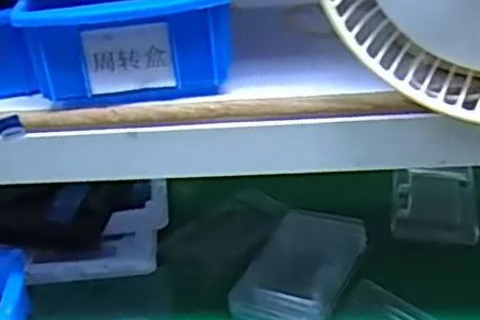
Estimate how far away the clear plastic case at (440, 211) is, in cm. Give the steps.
Endpoints: (392, 208), (477, 208)
True span ≈ 8.3 cm
Span in the image = 477 - 392 = 85 px
Focal length ≈ 670 px
Distance from the camera = focal length × true span / span in the image = 670 × 8.3 / 85 = 65.4 cm
